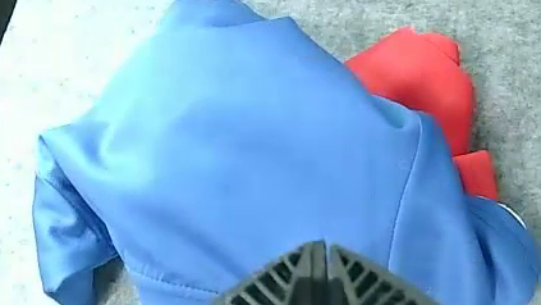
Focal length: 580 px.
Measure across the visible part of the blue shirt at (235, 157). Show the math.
Physical span ≈ 25.8 cm
Endpoints: (36, 156), (490, 160)
Span in the image = √((490 - 36)² + (160 - 156)²) = 454 px
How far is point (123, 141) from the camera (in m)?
0.297
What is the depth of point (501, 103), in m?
0.326
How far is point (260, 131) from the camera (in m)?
0.266
